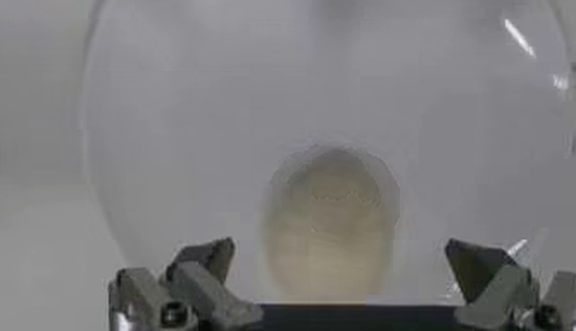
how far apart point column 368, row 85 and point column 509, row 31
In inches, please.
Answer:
4.2
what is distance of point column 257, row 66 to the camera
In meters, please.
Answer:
0.362
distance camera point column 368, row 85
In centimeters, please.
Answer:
37.7
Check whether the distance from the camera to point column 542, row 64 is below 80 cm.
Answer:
Yep
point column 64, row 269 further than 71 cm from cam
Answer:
Nope
